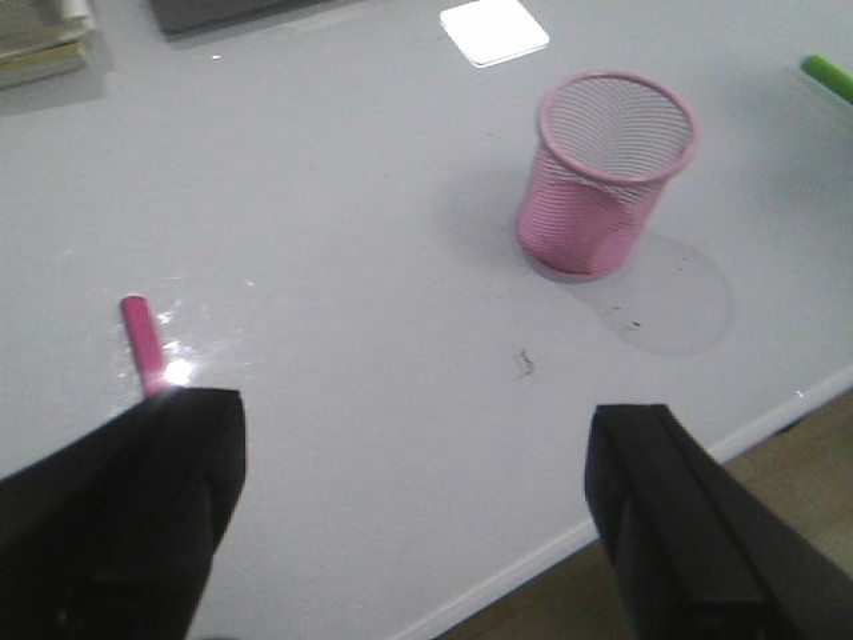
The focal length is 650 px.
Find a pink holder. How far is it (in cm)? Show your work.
Location: (617, 134)
Edge pixels: (533, 260), (648, 80)
Span in pixels = sqrt((648 - 533)**2 + (260 - 80)**2) = 214 px
Actual span ~ 12.6 cm
Depth = focal length * actual span / span in pixels = 650 * 12.6 / 214 = 38.3 cm
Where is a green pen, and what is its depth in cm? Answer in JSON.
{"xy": [819, 67], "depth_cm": 53.7}
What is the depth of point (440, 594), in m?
0.32
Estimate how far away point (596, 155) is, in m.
0.41
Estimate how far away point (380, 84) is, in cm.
52.1
